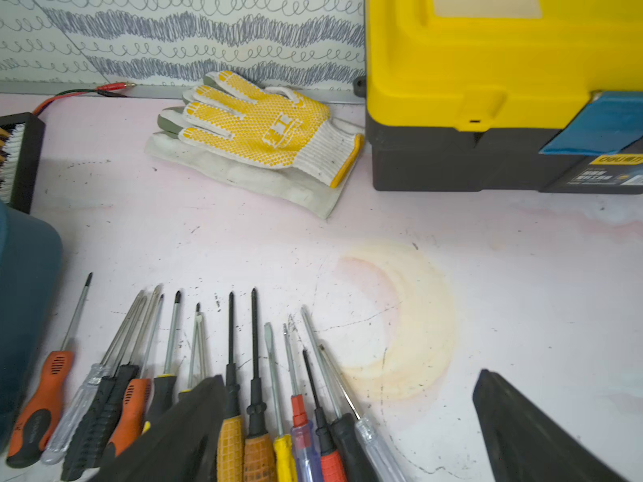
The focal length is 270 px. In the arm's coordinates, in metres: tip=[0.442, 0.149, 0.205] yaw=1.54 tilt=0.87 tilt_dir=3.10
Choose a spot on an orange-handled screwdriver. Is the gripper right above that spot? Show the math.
Orange-handled screwdriver: pixel (45, 409)
Where the gripper would land: (345, 372)
Gap right in the picture ≈ -0.265 m
Gap up in the picture ≈ -0.028 m
Picture right, in the arm's axes = (cos(yaw), sin(yaw)) = (cos(1.54), sin(1.54)) = (0.031, 1.000)
Picture up, in the arm's axes = (-sin(yaw), cos(yaw)) = (-1.000, 0.031)
Move = gap right × picture right + gap up × picture up = -0.265 × (0.031, 1.000) + (-0.028) × (-1.000, 0.031) = (0.020, -0.266) m
New position = tip + move = (0.442, 0.149) + (0.020, -0.266) = (0.462, -0.117) m
Length of the move = √(0.020² + (-0.266)²) = 0.267 m
Lined up (within 0.02 m)? 0.267 ≥ 0.02, so no
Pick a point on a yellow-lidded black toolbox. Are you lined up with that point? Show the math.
Yellow-lidded black toolbox: pixel (549, 82)
Where the gripper would land: (345, 372)
Gap right in the picture ≈ 0.132 m
Gap up in the picture ≈ 0.166 m
Picture right, in the arm's axes = (cos(yaw), sin(yaw)) = (cos(1.54), sin(1.54)) = (0.031, 1.000)
Picture up, in the arm's axes = (-sin(yaw), cos(yaw)) = (-1.000, 0.031)
Move = gap right × picture right + gap up × picture up = 0.132 × (0.031, 1.000) + 0.166 × (-1.000, 0.031) = (-0.162, 0.137) m
New position = tip + move = (0.442, 0.149) + (-0.162, 0.137) = (0.280, 0.286) m
Length of the move = √((-0.162)² + 0.137²) = 0.212 m
Lined up (within 0.02 m)? 0.212 ≥ 0.02, so no
